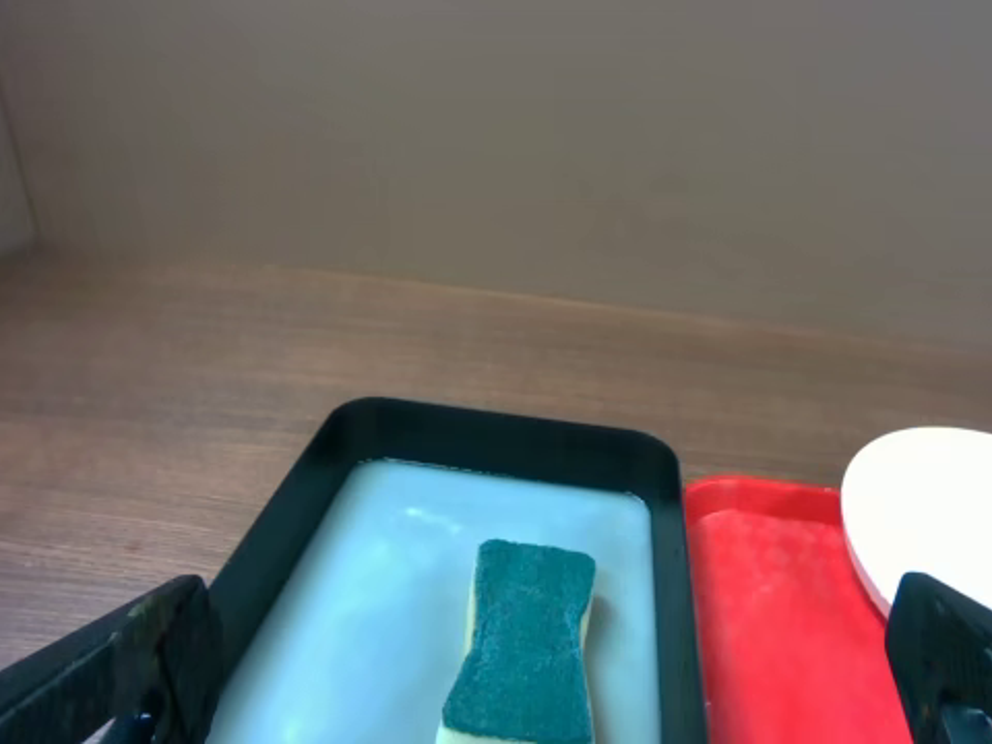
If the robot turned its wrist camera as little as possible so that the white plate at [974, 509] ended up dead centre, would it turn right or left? right
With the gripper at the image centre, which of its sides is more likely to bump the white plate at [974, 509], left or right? right
